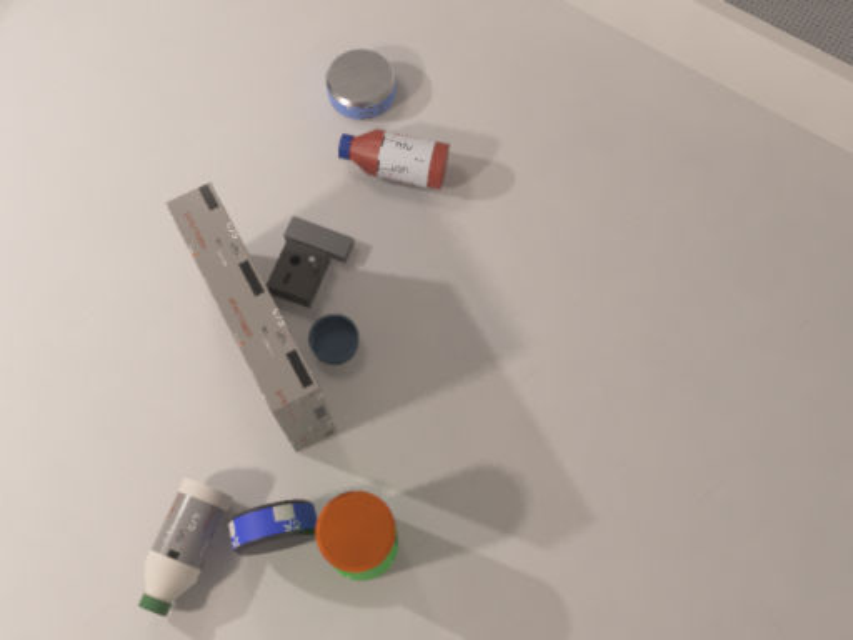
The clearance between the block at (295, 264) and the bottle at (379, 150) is 11.1 centimeters.
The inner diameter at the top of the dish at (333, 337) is 5.0 centimeters.
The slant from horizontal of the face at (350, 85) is 0 degrees.
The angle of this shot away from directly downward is 21 degrees.
